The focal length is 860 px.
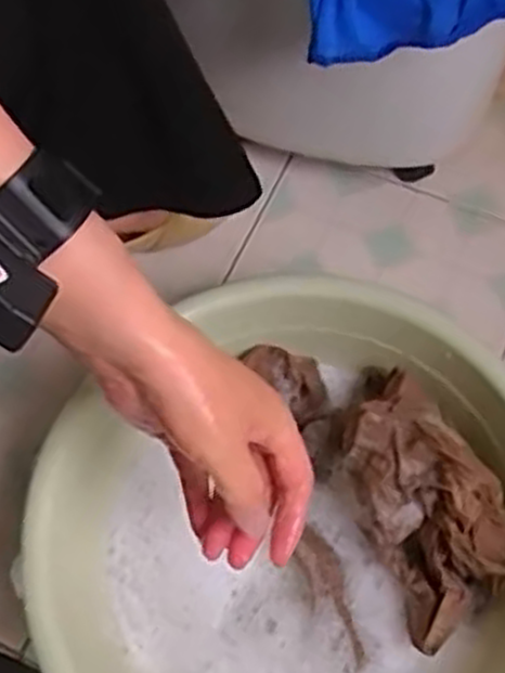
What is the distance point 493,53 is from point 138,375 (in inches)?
19.87

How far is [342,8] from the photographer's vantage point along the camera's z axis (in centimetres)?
51.8

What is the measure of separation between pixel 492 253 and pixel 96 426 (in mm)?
394

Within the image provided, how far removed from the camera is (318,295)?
62.8 centimetres

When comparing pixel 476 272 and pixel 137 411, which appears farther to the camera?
pixel 476 272

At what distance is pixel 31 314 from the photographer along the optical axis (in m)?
0.35

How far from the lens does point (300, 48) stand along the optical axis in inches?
28.61

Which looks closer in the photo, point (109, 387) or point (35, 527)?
point (109, 387)

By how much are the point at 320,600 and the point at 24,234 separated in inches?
14.05

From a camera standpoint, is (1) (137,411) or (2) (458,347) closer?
(1) (137,411)

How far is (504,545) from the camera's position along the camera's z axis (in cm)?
56.3

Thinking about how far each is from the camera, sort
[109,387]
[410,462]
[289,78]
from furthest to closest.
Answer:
[289,78] > [410,462] > [109,387]

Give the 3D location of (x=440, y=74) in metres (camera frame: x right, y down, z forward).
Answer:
(0.168, -0.235, 0.751)

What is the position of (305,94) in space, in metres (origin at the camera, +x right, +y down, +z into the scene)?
(0.048, -0.220, 0.768)

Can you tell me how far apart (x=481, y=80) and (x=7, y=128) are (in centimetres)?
50.8

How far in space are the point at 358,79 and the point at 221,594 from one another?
1.479ft

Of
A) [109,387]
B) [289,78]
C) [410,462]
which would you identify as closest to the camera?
[109,387]

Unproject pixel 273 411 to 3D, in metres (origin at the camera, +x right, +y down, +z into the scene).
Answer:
(0.011, 0.037, 0.435)

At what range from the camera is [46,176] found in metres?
0.38

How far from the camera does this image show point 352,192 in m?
0.79

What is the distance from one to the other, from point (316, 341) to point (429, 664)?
239 mm

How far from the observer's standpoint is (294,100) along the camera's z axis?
770mm

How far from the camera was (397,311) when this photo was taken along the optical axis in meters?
0.62
